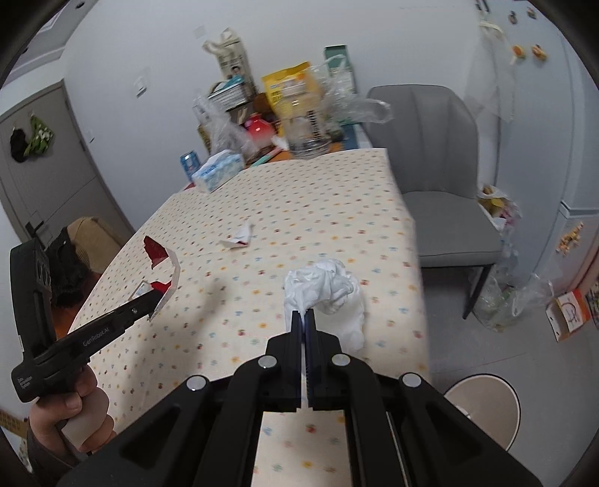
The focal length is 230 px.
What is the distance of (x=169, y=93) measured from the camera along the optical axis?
85.1 centimetres

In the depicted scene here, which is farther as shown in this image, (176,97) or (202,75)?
(176,97)

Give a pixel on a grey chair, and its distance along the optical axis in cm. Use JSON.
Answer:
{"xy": [442, 195], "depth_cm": 80.3}

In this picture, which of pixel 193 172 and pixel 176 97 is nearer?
pixel 193 172

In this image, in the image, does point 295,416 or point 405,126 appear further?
point 405,126

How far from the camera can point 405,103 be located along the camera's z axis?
2.313ft

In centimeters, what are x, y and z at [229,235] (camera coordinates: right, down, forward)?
(-12.4, -3.9, 39.2)

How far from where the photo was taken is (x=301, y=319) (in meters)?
0.11

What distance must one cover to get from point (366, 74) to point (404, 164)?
0.43 metres

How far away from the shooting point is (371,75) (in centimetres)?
70.9

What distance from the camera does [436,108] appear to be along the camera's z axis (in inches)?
25.89

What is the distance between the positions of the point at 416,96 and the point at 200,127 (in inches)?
35.03

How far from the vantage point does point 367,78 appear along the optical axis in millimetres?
721

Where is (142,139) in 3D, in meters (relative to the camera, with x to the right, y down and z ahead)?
(-0.987, -0.740, 1.052)

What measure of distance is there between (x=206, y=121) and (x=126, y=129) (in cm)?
91.9

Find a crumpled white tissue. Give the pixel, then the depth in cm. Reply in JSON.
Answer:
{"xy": [326, 289], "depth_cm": 13.9}

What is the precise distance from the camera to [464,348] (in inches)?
28.88

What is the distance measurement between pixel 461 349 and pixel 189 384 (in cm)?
104.6

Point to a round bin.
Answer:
[483, 408]

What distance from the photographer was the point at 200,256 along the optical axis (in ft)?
1.21
